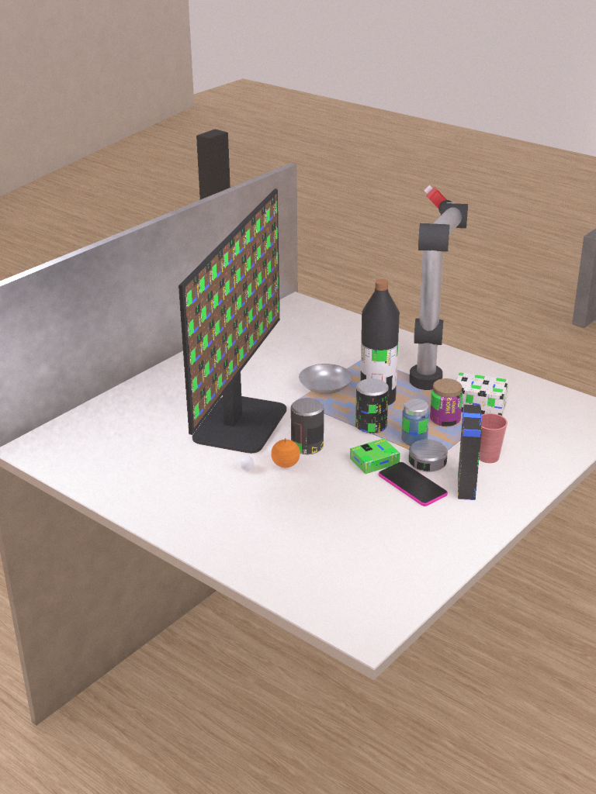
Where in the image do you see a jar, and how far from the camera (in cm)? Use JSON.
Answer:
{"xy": [414, 421], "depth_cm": 248.8}

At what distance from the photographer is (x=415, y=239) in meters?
5.776

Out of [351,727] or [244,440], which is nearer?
[244,440]

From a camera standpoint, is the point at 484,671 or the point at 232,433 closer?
the point at 232,433

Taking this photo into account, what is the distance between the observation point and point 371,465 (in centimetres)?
243.4

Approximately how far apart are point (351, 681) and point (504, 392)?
1.000 meters

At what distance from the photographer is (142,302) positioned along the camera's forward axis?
9.028ft

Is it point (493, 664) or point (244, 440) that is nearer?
point (244, 440)

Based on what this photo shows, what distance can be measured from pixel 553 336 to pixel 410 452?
2.580m

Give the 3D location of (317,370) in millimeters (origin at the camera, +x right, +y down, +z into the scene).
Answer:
(48, -67, 2797)

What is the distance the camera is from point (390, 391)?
266.6 cm

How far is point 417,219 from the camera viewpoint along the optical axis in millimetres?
6023

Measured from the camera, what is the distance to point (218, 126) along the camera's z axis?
7.460 m

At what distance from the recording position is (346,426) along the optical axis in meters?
2.606

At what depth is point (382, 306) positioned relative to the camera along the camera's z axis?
255.6 centimetres

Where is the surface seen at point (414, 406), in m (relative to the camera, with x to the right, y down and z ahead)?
(0.262, 0.022, 2.493)

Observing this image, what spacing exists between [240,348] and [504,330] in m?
2.602

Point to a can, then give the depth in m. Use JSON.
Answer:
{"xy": [307, 425], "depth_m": 2.462}

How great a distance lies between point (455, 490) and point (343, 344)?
69.8 centimetres
